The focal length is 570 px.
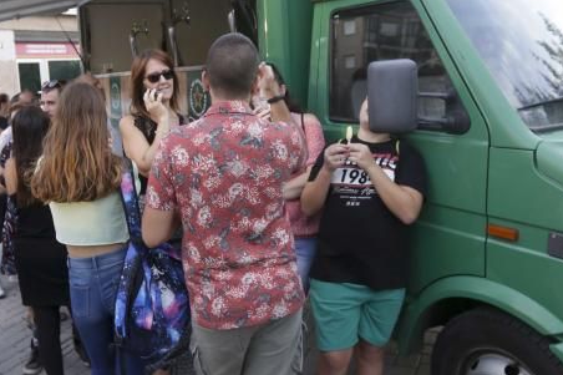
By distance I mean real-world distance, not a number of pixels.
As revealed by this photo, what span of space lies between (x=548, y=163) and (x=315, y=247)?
1.18 metres

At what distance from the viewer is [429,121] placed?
9.14ft

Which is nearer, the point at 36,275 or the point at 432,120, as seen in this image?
the point at 432,120

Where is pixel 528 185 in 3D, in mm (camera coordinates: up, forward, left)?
(23, 2485, -976)

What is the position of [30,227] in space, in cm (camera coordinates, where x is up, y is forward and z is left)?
(-24, 328, 152)

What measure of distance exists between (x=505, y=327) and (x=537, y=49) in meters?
1.26

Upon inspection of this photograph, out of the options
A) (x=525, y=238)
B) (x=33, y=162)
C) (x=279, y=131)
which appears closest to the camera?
(x=279, y=131)

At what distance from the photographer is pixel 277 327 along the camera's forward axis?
7.57 feet

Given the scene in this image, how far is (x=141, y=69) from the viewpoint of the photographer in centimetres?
327

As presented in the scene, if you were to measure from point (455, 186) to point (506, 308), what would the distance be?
551mm

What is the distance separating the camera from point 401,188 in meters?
2.64

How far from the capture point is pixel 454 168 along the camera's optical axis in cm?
275

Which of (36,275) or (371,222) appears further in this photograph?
(36,275)

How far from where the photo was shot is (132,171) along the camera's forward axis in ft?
9.14

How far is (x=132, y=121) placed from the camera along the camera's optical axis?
3270 millimetres

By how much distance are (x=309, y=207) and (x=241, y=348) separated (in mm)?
827

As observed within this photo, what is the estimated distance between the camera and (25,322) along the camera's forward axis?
4683 millimetres

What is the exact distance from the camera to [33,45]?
16.0 meters

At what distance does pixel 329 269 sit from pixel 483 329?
2.33 feet

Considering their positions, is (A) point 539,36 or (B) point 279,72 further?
(B) point 279,72

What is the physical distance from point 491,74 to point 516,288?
919mm

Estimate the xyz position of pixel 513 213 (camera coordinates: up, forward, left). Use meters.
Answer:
(-0.10, 2.56, -0.94)

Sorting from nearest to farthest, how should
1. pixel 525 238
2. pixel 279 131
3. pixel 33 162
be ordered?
pixel 279 131, pixel 525 238, pixel 33 162
